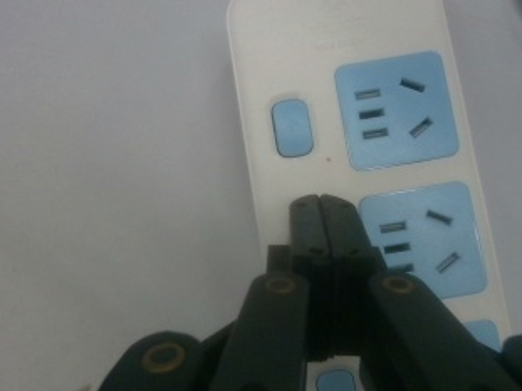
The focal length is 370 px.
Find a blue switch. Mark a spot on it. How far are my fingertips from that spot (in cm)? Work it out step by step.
Where the fingertips would meet: pixel (315, 222), depth ≈ 11.2 cm
Blue switch: pixel (291, 123), depth ≈ 11.4 cm
Forward = object depth − fingertip depth = 11.4 − 11.2 = 0.2 cm
Right of the fingertips ≈ -0.7 cm
Down from the fingertips ≈ -3.1 cm
Distance = √(forward² + right² + down²) = √(0.2² + (-0.7)² + (-3.1)²) = 3.2 cm
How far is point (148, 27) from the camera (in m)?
0.148
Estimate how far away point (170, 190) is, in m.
0.143
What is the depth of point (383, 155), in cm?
11.2
